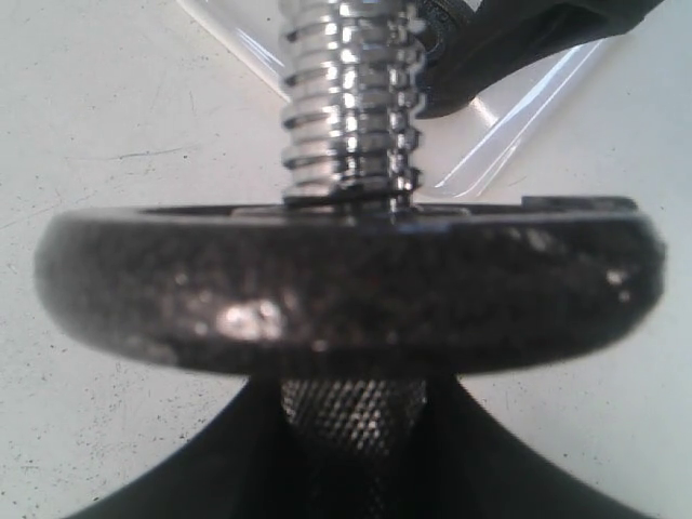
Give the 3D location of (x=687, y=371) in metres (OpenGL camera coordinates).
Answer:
(0.159, -0.063, -0.249)

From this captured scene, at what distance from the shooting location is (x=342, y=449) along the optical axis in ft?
0.29

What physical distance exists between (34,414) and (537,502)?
0.17 metres

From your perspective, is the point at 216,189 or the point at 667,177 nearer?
the point at 216,189

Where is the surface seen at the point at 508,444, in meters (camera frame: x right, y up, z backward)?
(0.023, -0.030, -0.076)

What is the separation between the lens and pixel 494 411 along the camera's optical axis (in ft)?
0.72

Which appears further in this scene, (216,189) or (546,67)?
(546,67)

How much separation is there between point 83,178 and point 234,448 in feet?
0.58

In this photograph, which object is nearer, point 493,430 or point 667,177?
point 493,430

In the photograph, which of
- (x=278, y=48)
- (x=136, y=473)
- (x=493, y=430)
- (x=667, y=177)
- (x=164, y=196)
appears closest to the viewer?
(x=493, y=430)

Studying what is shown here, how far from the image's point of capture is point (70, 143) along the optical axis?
0.729ft

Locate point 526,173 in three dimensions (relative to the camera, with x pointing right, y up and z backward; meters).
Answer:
(0.095, 0.032, -0.278)

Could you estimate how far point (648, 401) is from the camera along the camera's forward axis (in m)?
0.24

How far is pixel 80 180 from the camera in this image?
21.6 centimetres

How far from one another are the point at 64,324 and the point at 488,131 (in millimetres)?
215

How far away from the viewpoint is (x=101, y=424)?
181 millimetres

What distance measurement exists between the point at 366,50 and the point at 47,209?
17.5cm

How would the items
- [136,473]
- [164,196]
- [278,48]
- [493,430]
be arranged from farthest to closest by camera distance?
[278,48] > [164,196] > [136,473] > [493,430]

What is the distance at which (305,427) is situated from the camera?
88mm

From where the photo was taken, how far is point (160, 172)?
22.6cm

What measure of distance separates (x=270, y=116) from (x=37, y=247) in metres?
0.11

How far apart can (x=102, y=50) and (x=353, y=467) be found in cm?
22.9

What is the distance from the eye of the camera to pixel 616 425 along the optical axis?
0.23m
